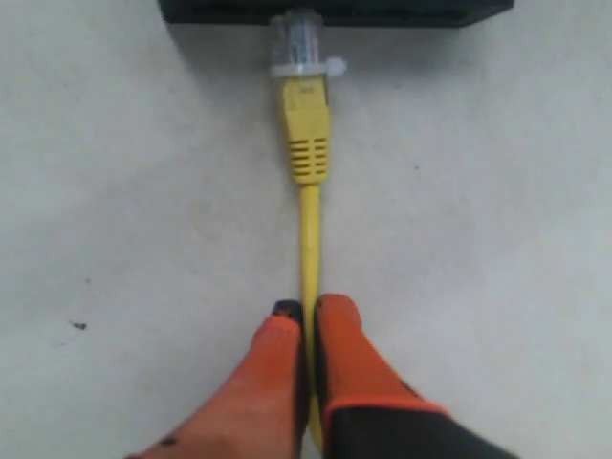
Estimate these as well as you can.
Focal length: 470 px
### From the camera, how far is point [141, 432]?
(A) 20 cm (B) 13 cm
B

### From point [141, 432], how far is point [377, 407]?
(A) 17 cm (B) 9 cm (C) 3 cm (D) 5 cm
B

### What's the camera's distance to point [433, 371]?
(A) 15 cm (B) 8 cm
A

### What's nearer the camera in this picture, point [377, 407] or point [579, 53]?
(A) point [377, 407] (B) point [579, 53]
A

